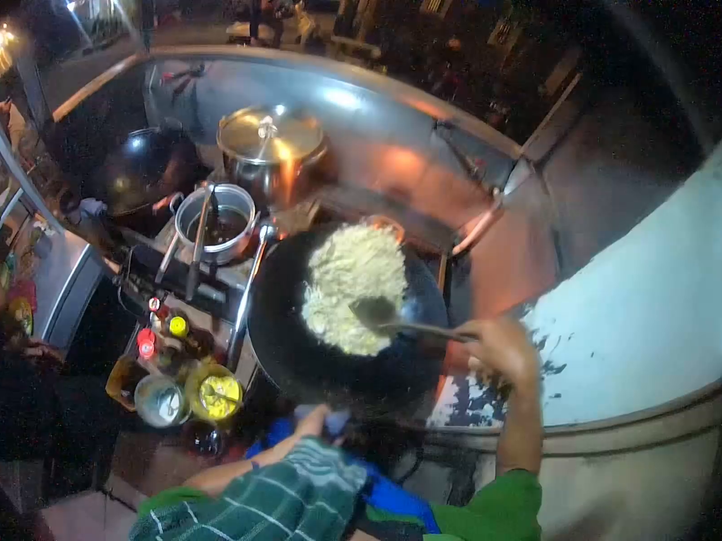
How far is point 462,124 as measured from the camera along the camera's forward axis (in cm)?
78.7

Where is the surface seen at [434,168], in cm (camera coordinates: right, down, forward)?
(25.1, -34.1, 86.6)

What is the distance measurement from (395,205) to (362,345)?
1.699 ft

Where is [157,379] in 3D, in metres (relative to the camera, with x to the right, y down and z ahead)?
(-0.520, 0.280, 0.529)

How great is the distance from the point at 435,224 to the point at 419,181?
18.0 cm

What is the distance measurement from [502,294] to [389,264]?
46.2cm

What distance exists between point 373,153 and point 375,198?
0.160m

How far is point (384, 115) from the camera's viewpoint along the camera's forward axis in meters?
0.798

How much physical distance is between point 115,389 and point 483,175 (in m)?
1.245

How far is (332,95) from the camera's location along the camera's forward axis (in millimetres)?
784

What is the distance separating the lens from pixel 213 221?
72.4cm

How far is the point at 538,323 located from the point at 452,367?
0.998 feet

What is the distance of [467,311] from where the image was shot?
978 millimetres

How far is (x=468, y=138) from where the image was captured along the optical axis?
79.9cm

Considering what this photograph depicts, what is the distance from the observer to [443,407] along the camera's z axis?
64.7 centimetres

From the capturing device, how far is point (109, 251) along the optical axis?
2.265 ft

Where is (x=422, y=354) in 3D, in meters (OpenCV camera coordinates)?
(0.166, 0.224, 0.707)

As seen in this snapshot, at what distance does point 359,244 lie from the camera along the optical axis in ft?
2.244
